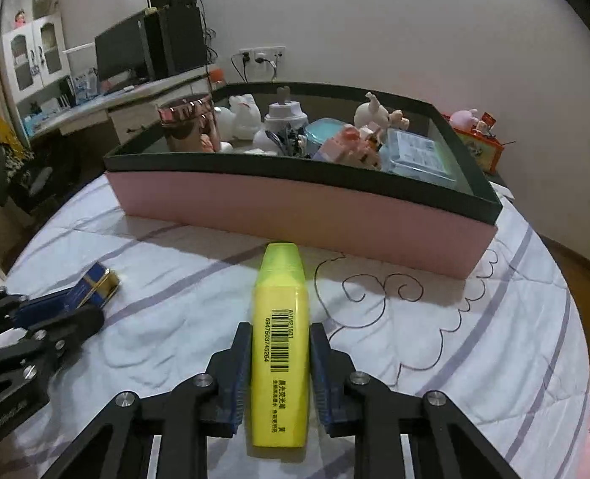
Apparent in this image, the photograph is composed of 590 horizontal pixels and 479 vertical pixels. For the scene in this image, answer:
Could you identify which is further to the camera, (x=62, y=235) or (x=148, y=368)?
(x=62, y=235)

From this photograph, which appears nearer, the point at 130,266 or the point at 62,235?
the point at 130,266

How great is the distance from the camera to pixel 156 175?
155mm

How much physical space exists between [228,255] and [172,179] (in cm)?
6.3

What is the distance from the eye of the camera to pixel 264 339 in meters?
0.098

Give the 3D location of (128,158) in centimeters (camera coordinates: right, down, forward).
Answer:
(-11.7, -6.2, 15.2)

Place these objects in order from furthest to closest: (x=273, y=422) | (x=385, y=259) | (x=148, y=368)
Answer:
(x=385, y=259), (x=148, y=368), (x=273, y=422)

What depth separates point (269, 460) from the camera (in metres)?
0.076

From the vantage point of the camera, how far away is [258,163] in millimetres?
134

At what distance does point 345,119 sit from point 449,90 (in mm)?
1067

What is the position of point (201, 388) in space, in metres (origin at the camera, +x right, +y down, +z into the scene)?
(-0.028, 0.045, 0.066)

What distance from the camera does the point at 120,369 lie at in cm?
9.9

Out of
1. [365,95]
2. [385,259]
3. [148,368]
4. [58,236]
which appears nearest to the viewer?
[148,368]

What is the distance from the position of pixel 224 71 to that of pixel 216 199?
134.2 centimetres

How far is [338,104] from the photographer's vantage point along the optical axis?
29.5cm

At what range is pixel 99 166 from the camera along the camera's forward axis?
1.816 m

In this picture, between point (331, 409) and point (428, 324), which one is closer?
point (331, 409)

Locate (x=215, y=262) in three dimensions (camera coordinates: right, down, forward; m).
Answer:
(-0.048, 0.014, 0.153)

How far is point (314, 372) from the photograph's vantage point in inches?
3.36

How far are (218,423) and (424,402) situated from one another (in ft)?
0.201

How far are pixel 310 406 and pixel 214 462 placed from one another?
4.9cm

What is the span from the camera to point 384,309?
0.420ft

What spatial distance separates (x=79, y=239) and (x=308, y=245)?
19.6cm
